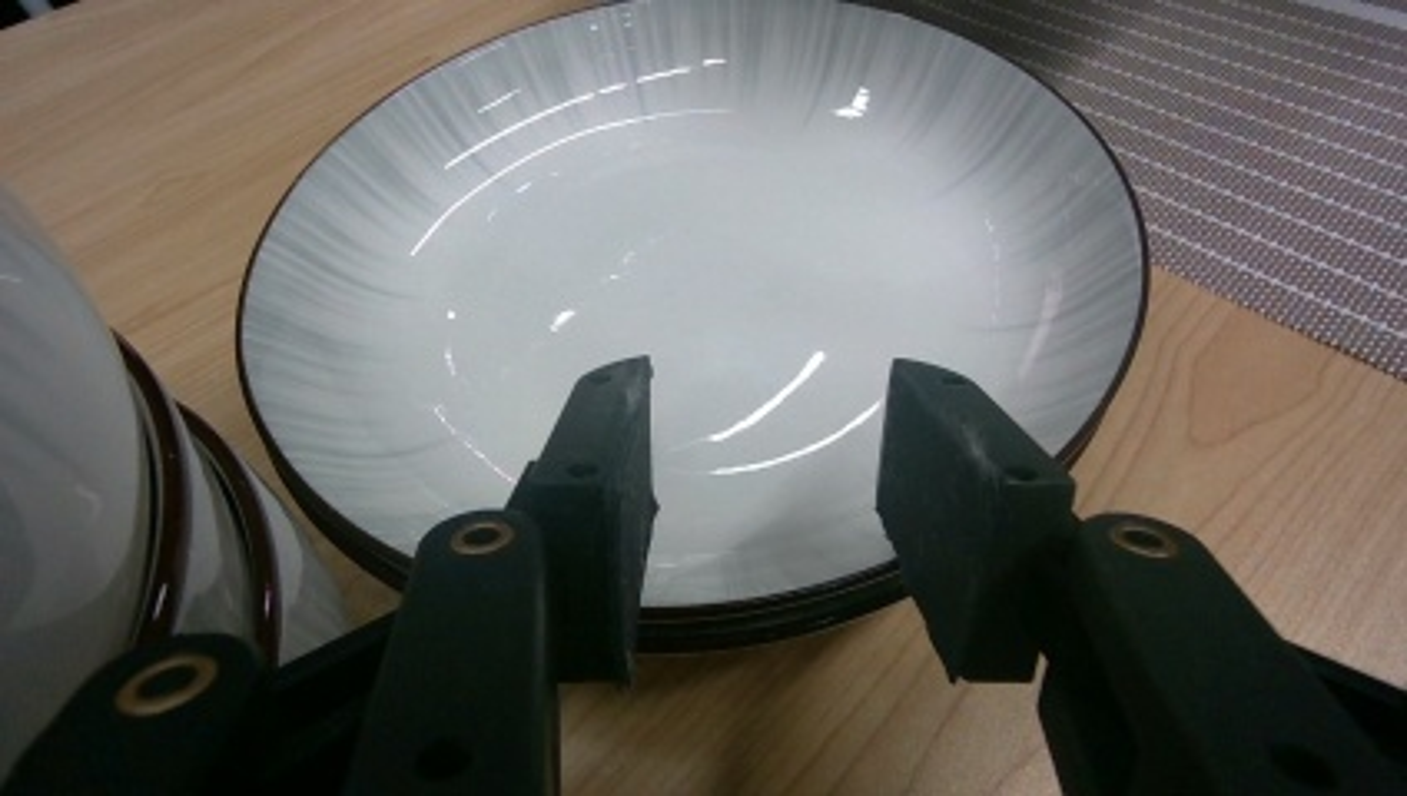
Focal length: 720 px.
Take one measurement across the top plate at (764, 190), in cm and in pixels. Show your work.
True size: about 16.5 cm
Edges: (245, 373), (1144, 262)
Apparent size = sqrt((1144 - 245)^2 + (373 - 262)^2) = 906 px
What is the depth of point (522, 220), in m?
0.19
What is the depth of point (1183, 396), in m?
0.16
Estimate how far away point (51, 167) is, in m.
0.25
